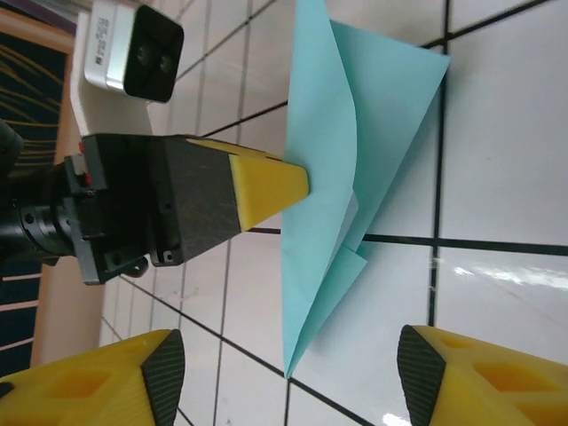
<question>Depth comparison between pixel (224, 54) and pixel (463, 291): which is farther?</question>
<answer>Pixel (224, 54).</answer>
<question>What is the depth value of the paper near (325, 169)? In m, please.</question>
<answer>0.167 m.</answer>
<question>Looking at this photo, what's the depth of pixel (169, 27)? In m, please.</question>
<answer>0.178 m.</answer>
